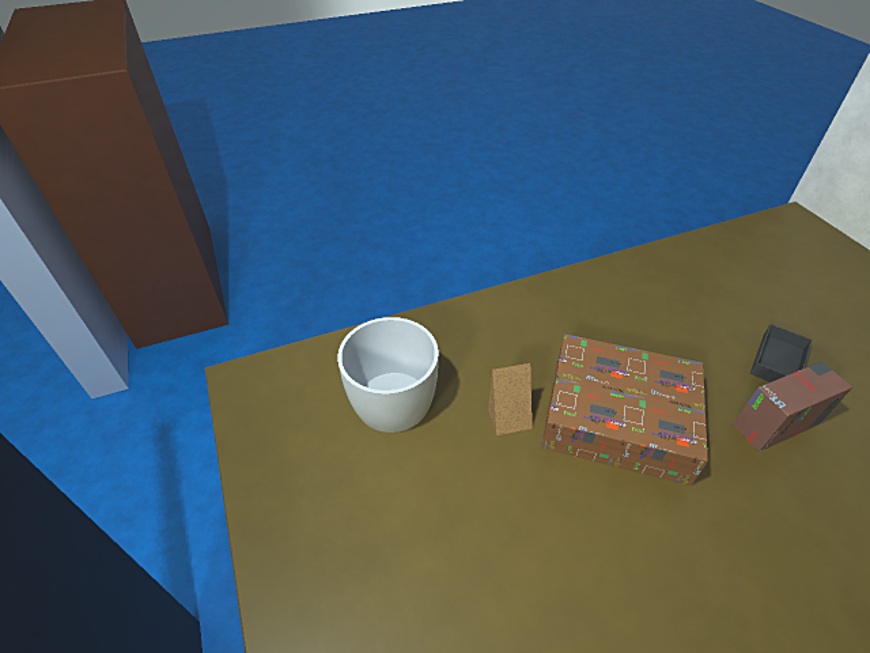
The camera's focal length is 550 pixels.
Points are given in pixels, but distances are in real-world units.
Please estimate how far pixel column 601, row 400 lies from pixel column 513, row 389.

roughly 10.9 centimetres

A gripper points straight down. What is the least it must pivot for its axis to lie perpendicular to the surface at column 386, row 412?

roughly 86°

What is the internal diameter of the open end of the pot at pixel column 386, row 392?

roughly 11.5 centimetres

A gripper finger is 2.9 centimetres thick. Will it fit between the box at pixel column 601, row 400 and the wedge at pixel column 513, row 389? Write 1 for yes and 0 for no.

0

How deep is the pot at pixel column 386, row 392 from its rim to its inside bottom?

roughly 9.7 centimetres

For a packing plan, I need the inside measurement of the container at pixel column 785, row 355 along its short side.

roughly 5.3 centimetres

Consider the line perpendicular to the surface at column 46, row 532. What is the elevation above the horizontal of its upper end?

roughly 0°

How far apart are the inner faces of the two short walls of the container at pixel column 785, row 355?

roughly 8.9 centimetres

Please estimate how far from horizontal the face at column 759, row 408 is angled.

roughly 90°

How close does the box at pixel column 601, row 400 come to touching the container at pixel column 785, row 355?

roughly 9.9 centimetres

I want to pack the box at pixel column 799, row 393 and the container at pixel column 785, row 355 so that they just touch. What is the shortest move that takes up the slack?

roughly 1.4 centimetres

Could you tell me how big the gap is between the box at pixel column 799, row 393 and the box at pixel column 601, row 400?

roughly 5.4 centimetres

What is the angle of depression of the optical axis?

roughly 46°

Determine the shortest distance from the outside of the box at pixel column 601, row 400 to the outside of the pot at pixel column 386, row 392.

roughly 14.4 centimetres

